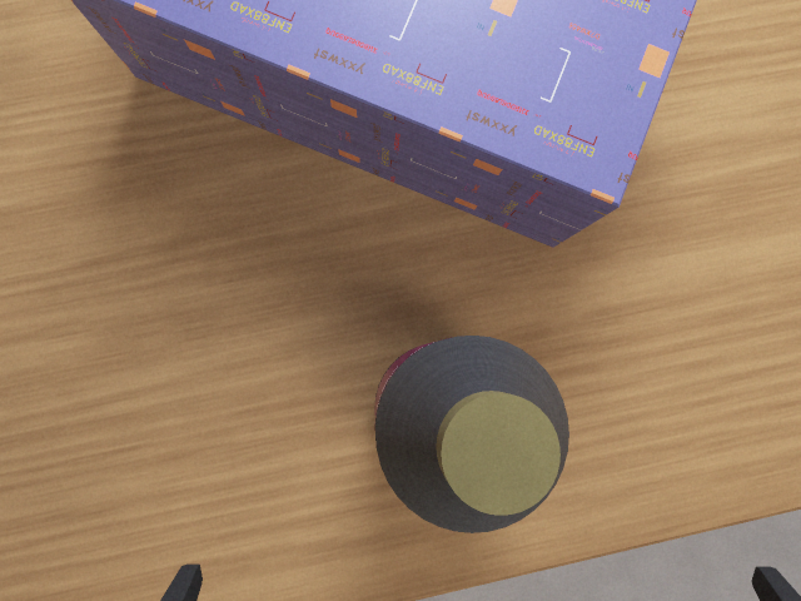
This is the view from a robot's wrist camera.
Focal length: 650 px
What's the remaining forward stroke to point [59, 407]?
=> 178 millimetres
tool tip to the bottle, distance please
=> 61 millimetres
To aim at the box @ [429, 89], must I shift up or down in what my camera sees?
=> up
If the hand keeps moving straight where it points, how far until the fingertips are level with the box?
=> 170 millimetres
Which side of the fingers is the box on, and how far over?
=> left by 4 millimetres
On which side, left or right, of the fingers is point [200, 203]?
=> left
